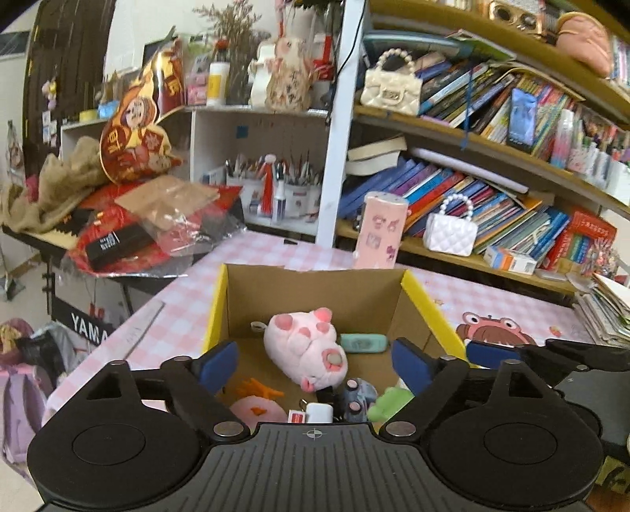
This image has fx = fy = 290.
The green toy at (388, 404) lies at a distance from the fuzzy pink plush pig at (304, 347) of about 11 cm.
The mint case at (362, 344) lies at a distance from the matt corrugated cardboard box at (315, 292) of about 10 cm.
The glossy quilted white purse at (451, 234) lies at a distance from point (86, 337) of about 126 cm.
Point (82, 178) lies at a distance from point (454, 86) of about 104 cm.
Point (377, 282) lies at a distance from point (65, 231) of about 80 cm.
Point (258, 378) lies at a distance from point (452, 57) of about 74 cm.
